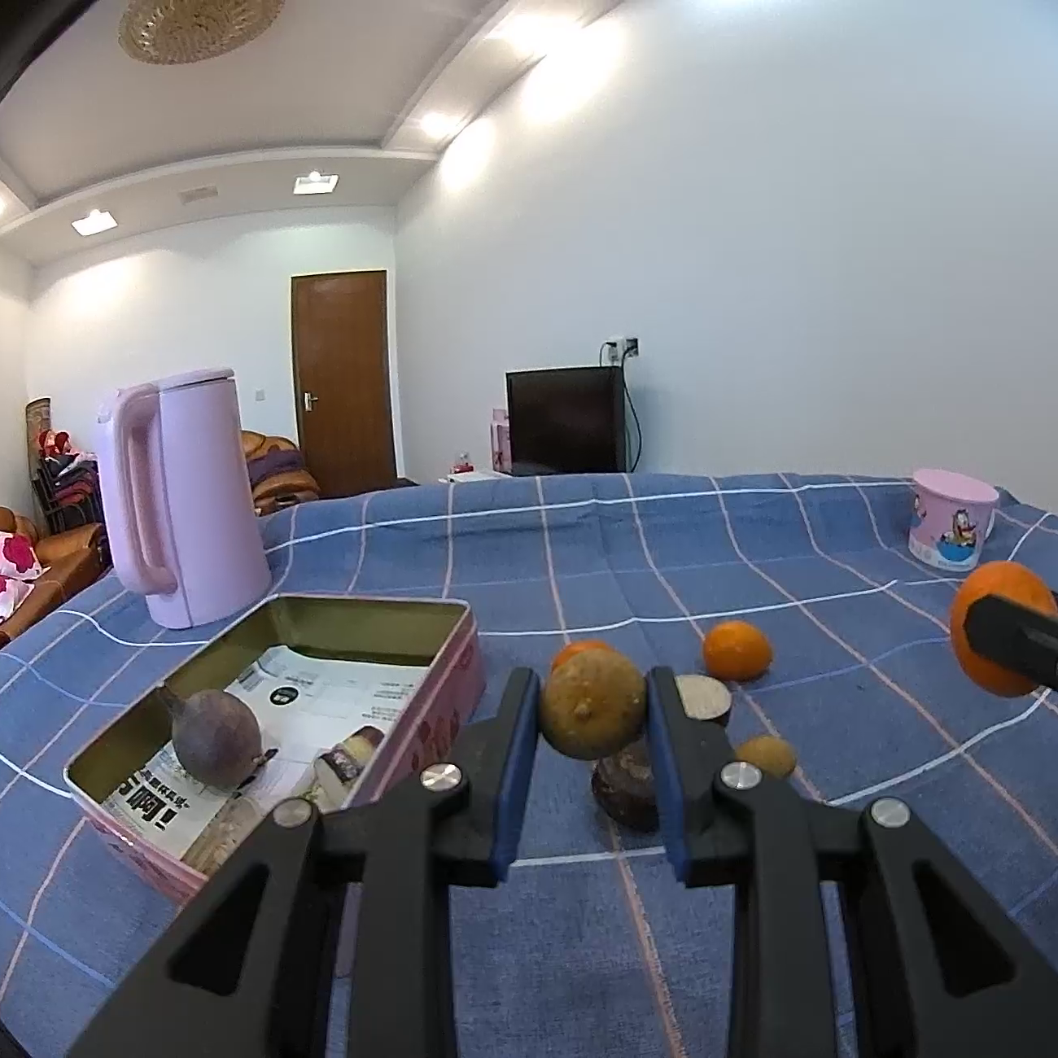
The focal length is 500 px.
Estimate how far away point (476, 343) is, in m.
2.712
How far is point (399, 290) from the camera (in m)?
3.673
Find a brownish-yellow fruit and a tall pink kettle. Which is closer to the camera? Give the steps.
Brownish-yellow fruit: at (593, 699), depth: about 10.6 cm
Tall pink kettle: at (177, 497), depth: about 30.1 cm
Depths: 10.6 < 30.1
Closer: brownish-yellow fruit
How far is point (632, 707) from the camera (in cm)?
10.8
